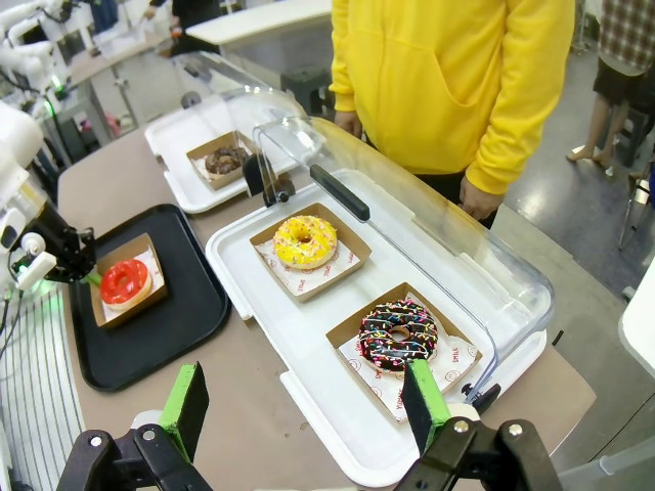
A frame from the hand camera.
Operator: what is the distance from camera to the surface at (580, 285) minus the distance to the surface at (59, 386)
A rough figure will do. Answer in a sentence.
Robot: The camera's distance to the surface at (580, 285) is greater than its distance to the surface at (59, 386) by 0.74m.
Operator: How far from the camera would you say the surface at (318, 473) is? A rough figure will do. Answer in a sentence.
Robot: The z-distance from the camera to the surface at (318, 473) is 0.37m.
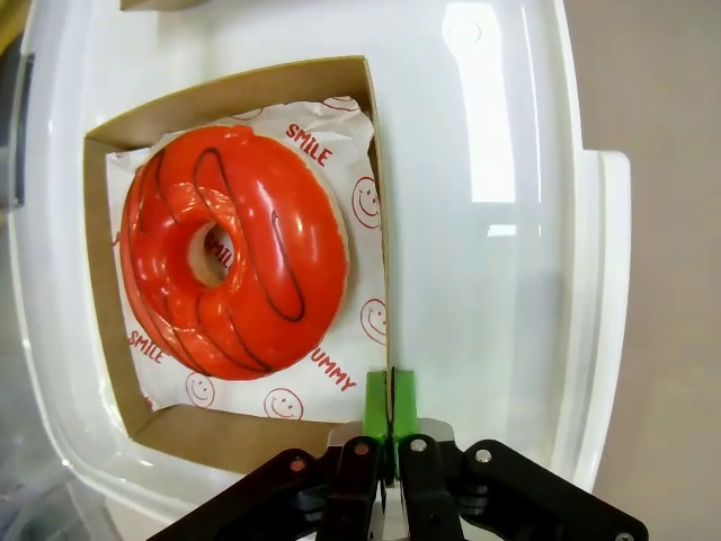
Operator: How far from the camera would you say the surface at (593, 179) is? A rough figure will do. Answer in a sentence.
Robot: The z-distance from the camera to the surface at (593, 179) is 0.11m.
